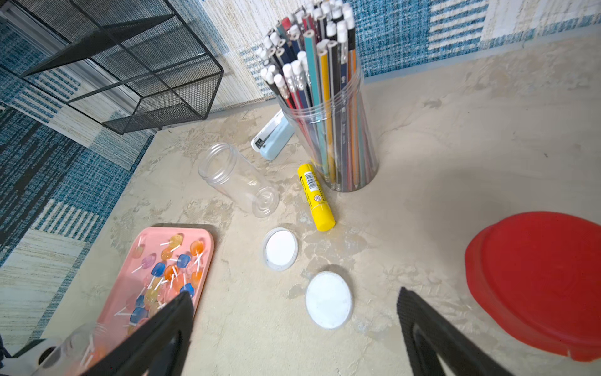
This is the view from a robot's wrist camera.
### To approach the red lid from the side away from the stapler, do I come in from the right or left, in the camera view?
right

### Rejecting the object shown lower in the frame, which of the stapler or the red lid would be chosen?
the stapler

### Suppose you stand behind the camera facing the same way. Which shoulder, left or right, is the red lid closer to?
right

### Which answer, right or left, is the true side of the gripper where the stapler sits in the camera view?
left

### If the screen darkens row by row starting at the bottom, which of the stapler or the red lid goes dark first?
the red lid

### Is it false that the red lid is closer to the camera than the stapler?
no

